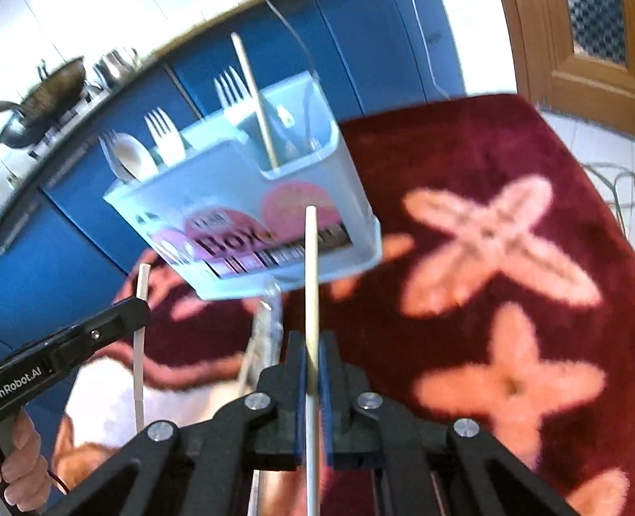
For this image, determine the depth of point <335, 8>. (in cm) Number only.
72.5
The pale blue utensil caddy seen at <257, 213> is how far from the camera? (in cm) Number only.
20.8
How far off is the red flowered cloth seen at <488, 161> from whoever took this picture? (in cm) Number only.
26.4
